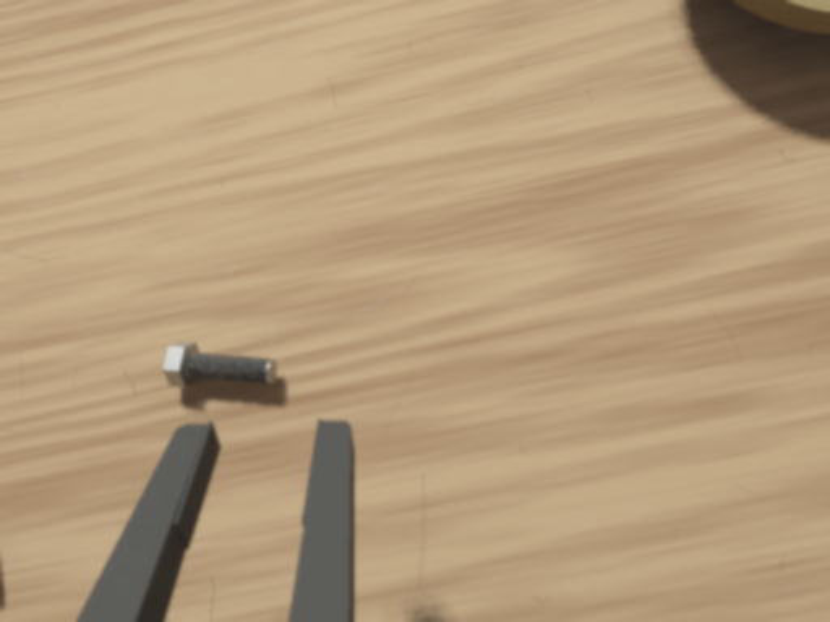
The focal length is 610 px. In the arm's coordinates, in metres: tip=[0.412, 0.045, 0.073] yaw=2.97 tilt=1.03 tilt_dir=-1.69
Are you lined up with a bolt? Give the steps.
Bolt: at (214, 366)
Spot straight below the gripper: (325, 460)
Error right in the picture ≈ -0.025 m
Error up in the picture ≈ 0.021 m
Picture right, in the arm's axes = (cos(yaw), sin(yaw)) = (cos(2.97), sin(2.97)) = (-0.985, 0.171)
Picture up, in the arm's axes = (-sin(yaw), cos(yaw)) = (-0.171, -0.985)
Move = error right * picture right + error up * picture up = -0.025 * (-0.985, 0.171) + 0.021 * (-0.171, -0.985) = (0.021, -0.025) m
New position = tip + move = (0.412, 0.045) + (0.021, -0.025) = (0.433, 0.020) m
Length of the move = sqrt(0.021^2 + (-0.025)^2) = 0.033 m
Lined up (within 0.02 m)? 0.033 >= 0.02, so no
